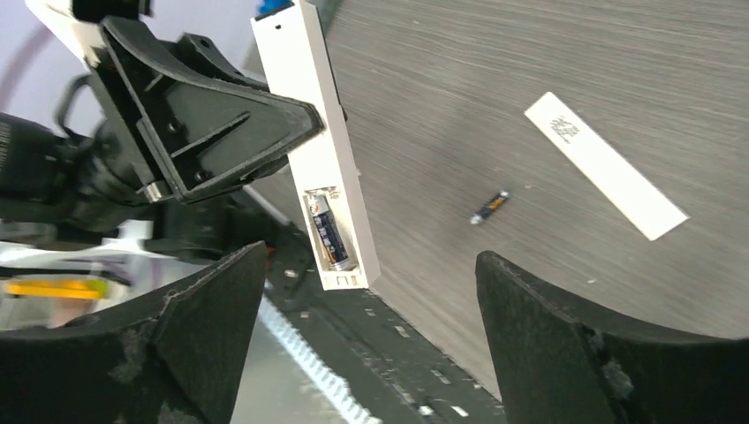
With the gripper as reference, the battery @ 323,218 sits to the left.
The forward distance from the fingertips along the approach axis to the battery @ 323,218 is 4.6 cm.
